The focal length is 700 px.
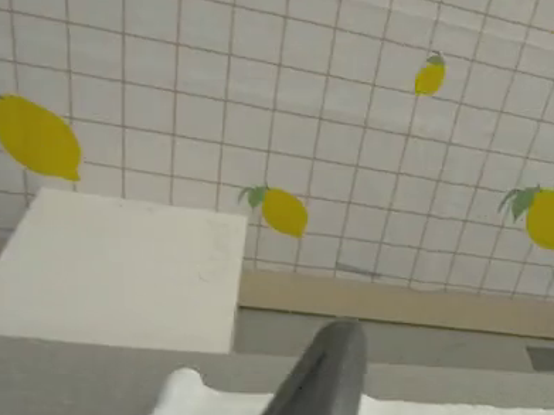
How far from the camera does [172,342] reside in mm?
679

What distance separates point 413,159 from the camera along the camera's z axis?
32.38 inches

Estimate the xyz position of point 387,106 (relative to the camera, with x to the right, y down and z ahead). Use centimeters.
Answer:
(12.3, -11.4, 79.3)

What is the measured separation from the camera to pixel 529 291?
0.915 m

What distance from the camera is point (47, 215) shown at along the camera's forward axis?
0.835 m

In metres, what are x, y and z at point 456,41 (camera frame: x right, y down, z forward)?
(0.191, -0.180, 0.751)

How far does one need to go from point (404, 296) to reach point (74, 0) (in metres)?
0.500

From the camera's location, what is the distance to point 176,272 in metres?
0.770

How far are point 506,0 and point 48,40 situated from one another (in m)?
0.458

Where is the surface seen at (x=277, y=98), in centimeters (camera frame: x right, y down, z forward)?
(0.4, -11.7, 79.7)

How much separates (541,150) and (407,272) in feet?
0.779

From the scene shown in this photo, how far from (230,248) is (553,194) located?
1.301 ft

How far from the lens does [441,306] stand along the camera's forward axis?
0.935 meters

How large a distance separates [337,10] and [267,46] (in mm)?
82

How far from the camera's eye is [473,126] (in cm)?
79.6

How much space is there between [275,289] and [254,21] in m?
0.339

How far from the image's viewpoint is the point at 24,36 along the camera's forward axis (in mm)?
779

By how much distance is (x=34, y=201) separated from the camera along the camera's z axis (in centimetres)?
85.0
